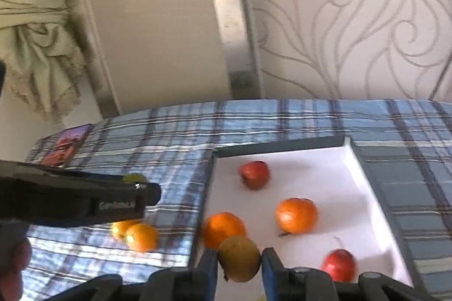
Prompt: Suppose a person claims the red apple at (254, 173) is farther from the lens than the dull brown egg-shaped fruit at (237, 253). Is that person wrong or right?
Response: Right.

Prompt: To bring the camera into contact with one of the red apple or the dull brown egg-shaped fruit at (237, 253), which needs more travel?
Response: The red apple.

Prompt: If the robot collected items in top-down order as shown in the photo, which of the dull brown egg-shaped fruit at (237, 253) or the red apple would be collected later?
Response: The dull brown egg-shaped fruit.

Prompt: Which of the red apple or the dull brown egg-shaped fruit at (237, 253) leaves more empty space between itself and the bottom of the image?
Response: The red apple.

